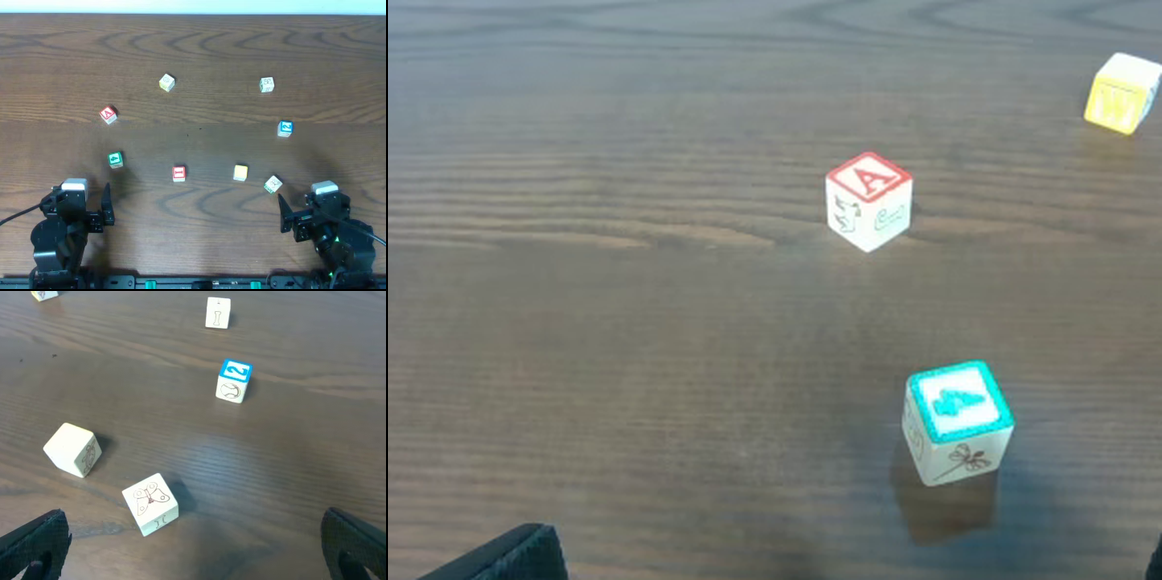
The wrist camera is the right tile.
Next: the green block at (957, 422) or the pale yellow block at (1123, 92), which is closer to the camera?
=> The green block
Let me know whether the pale yellow block at (1123, 92) exceeds 0.07 m in width. True or false?
=> False
Based on this photo, what's the distance between the green block at (957, 422) and the pale yellow block at (1123, 92)?
=> Around 0.247 m
